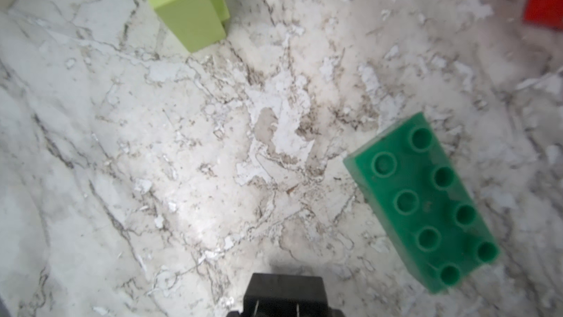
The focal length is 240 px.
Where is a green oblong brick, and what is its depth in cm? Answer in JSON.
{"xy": [422, 202], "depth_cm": 9.4}
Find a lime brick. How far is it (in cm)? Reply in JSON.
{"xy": [192, 17], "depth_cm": 9.0}
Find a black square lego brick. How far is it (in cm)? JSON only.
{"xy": [284, 294], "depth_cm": 8.6}
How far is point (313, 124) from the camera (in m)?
0.11
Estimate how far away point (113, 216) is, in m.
0.12
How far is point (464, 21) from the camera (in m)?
0.10
